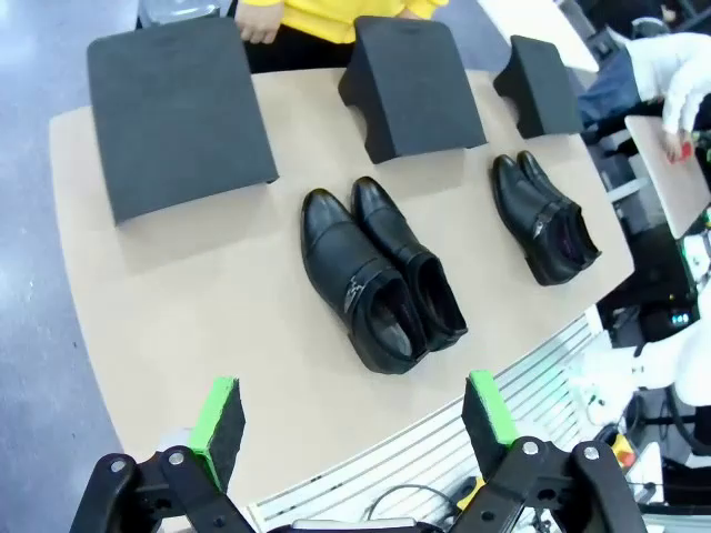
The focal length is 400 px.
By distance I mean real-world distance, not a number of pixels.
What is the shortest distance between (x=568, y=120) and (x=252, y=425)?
3.058 ft

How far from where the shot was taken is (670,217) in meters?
1.405

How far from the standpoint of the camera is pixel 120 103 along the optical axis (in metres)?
0.398

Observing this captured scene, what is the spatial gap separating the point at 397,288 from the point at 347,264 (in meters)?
0.069

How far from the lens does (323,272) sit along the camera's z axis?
51.9 cm

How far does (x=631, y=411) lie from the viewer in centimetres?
210.7

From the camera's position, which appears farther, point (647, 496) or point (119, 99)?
point (647, 496)

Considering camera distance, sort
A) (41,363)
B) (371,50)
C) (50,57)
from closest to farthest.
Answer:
1. (371,50)
2. (41,363)
3. (50,57)

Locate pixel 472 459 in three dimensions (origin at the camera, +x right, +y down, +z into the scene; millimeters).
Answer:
(240, 380, 736)

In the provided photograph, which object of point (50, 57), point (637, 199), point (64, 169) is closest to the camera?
point (64, 169)

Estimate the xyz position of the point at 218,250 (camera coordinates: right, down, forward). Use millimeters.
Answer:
(-178, -29, 505)

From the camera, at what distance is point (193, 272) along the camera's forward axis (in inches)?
19.10

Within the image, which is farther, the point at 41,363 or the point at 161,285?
the point at 41,363

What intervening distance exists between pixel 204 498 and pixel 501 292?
66.9 cm

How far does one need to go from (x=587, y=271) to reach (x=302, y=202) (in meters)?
0.663

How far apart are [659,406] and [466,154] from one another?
2837 millimetres

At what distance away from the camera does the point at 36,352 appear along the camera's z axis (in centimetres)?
102.1

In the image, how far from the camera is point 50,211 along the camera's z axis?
44.52 inches

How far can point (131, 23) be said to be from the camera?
1.375 meters

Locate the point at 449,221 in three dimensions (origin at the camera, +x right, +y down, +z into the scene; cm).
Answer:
(16.3, -8.8, 67.6)

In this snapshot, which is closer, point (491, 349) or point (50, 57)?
point (491, 349)

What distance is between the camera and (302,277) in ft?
1.785

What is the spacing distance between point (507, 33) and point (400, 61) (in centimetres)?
63.6
